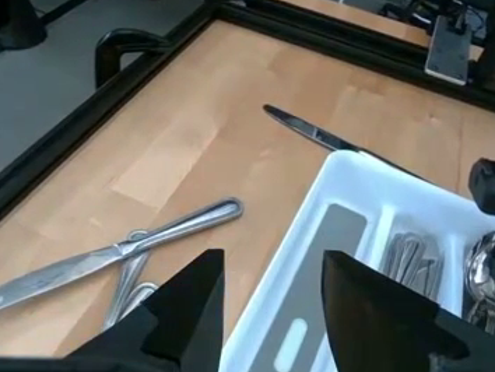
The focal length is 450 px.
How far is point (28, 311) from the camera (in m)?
0.299
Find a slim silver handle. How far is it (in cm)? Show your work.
Position in the image: (225, 210)
Edges: (121, 249), (241, 204)
Apparent size = sqrt((241 - 121)^2 + (249 - 204)^2) = 128 px
True size: about 10.8 cm
Distance = focal length * true size / apparent size = 450 * 10.8 / 128 = 38.0 cm
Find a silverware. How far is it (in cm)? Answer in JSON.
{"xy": [65, 272], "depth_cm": 31.8}
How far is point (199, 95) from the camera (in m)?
0.494
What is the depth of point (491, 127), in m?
0.527
